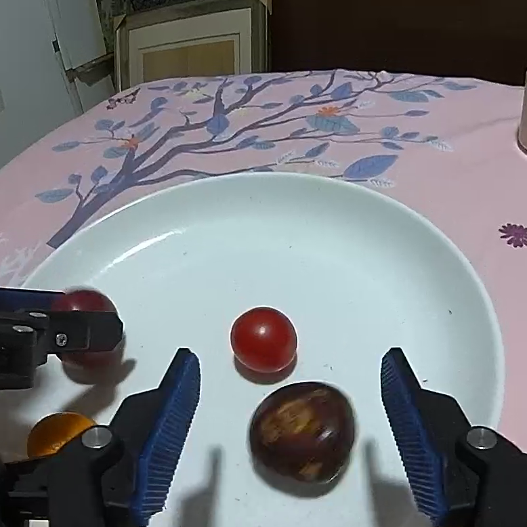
(1) How wide do my fingers need to spread to hold the cherry tomato in millimetres?
Solution: 30 mm
(2) How far into the scene is the brown mangosteen, counting from the camera in millimetres?
Solution: 137 mm
